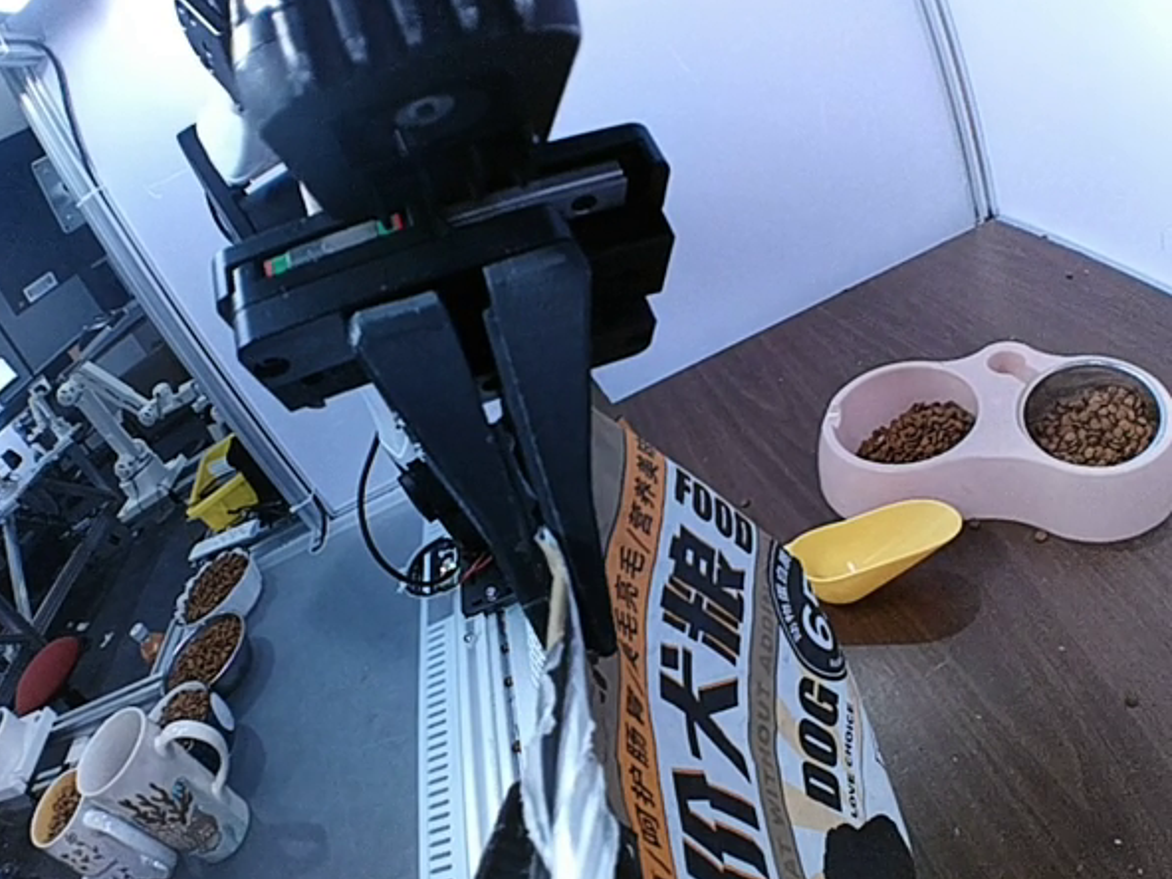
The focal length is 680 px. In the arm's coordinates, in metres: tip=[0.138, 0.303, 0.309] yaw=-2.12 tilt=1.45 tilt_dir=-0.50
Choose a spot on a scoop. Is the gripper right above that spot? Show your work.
Scoop: at (851, 556)
Where the gripper would land: (558, 808)
Offset right in the picture ≈ 0.109 m
Offset up in the picture ≈ 0.267 m
Picture right, in the arm's axes = (cos(yaw), sin(yaw)) = (cos(-2.12), sin(-2.12)) = (-0.522, -0.853)
Picture up, in the arm's axes = (-sin(yaw), cos(yaw)) = (0.853, -0.522)
Move = offset right × picture right + offset up × picture up = 0.109 × (-0.522, -0.853) + 0.267 × (0.853, -0.522) = (0.171, -0.232) m
Goal = tip + move = (0.138, 0.303) + (0.171, -0.232) = (0.309, 0.071) m
Distance to move = √(0.171² + (-0.232)²) = 0.288 m
Lined up (within 0.02 m)? 0.288 ≥ 0.02, so no
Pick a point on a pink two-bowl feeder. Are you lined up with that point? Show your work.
Pink two-bowl feeder: at (998, 477)
Where the gripper would land: (558, 808)
Offset right in the picture ≈ 0.233 m
Offset up in the picture ≈ 0.279 m
Picture right, in the arm's axes = (cos(yaw), sin(yaw)) = (cos(-2.12), sin(-2.12)) = (-0.522, -0.853)
Picture up, in the arm's axes = (-sin(yaw), cos(yaw)) = (0.853, -0.522)
Move = offset right × picture right + offset up × picture up = 0.233 × (-0.522, -0.853) + 0.279 × (0.853, -0.522) = (0.116, -0.344) m
Goal = tip + move = (0.138, 0.303) + (0.116, -0.344) = (0.254, -0.041) m
Distance to move = √(0.116² + (-0.344)²) = 0.363 m
Lined up (within 0.02 m)? 0.363 ≥ 0.02, so no
